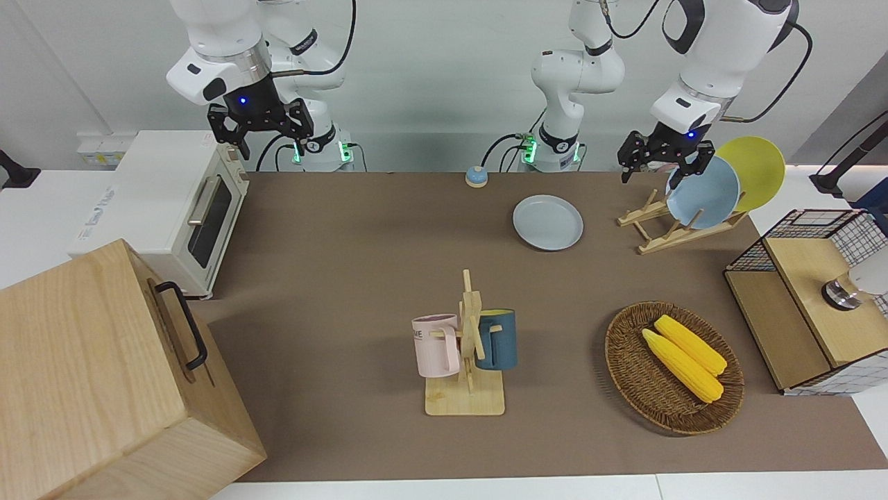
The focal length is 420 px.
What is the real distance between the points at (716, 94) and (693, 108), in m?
0.035
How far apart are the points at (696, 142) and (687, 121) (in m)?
0.100
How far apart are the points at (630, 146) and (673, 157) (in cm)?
8.1
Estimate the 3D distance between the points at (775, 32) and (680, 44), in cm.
11.5
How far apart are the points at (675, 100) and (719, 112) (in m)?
0.073
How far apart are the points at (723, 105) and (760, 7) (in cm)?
13.6
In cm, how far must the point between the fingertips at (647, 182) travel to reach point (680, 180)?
5.5
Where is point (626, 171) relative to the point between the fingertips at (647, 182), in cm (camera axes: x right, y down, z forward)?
-5.0, -1.7, -2.3
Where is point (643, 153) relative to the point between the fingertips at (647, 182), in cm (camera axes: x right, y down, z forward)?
-2.9, -4.6, -4.4
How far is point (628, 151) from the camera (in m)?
0.755
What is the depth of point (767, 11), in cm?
53.5
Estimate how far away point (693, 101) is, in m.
0.635
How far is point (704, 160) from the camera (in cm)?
75.1
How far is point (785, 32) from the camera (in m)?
0.628
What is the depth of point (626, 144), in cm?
76.3
